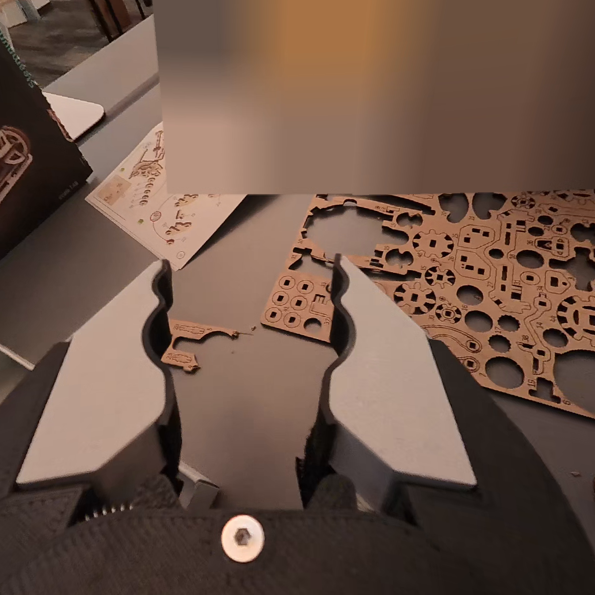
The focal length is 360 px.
How far is the point at (120, 349) from me, looking through this camera (cm)?
Depth: 8.4 cm.
Say the depth of the point at (579, 279). [cm]
I'd estimate 21.4 cm.
So how far away from us is the point at (69, 152) in this picture (cm)?
I'd estimate 28.6 cm.
Has the point at (499, 412) got more than 4 cm of space between it and the camera? Write 1 for yes and 0 for no.
1
How far apart are the point at (220, 236) and the point at (446, 431) in real space, point to point (cm)?
That's roughly 21.8 cm.
What's the distance from my viewpoint to the point at (96, 341) (cm)?
Roughly 8.5 cm from the viewpoint.
Tell me how far it is between the point at (96, 341) and the point at (69, 152). [cm]
Somewhere around 28.6 cm.
